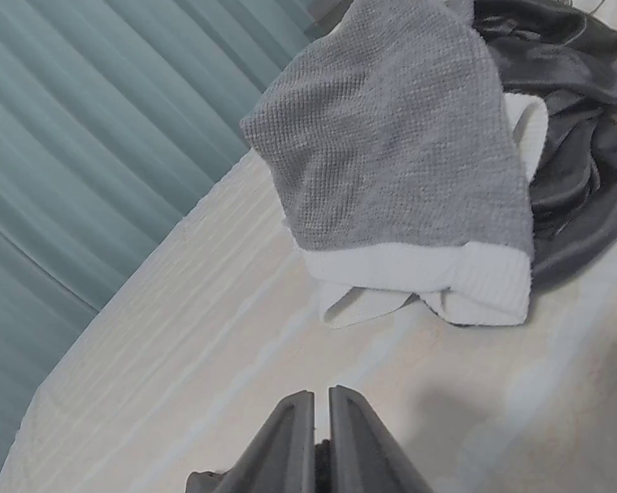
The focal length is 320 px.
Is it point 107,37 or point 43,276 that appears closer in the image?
point 107,37

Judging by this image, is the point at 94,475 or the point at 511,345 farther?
the point at 94,475

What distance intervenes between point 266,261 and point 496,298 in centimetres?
25.3

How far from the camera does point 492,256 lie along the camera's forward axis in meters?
0.117

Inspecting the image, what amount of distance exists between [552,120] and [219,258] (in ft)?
1.367

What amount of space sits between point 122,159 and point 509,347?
1.405 meters

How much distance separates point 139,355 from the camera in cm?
42.0

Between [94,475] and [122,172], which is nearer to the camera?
[94,475]

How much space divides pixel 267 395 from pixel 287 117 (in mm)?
180

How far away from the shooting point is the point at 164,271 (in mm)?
664

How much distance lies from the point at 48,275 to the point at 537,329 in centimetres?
164.9

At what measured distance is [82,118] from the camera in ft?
3.525

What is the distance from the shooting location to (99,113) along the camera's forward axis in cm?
109.2

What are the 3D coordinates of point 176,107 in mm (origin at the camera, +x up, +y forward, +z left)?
(553, 1190, 534)

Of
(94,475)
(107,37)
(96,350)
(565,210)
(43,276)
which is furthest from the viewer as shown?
(43,276)

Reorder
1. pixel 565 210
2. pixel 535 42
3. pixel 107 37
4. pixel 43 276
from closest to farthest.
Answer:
1. pixel 565 210
2. pixel 535 42
3. pixel 107 37
4. pixel 43 276

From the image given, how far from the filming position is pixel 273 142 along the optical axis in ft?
0.668

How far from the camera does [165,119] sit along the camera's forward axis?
1189 mm

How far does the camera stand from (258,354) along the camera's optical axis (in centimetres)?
23.8

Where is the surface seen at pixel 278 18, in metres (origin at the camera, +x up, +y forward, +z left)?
(0.982, 1.214, 0.131)

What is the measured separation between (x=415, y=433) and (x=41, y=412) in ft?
3.443

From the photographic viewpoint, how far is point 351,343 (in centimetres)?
18.5

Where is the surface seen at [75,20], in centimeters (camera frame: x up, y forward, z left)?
(87.2, 93.3, 92.5)
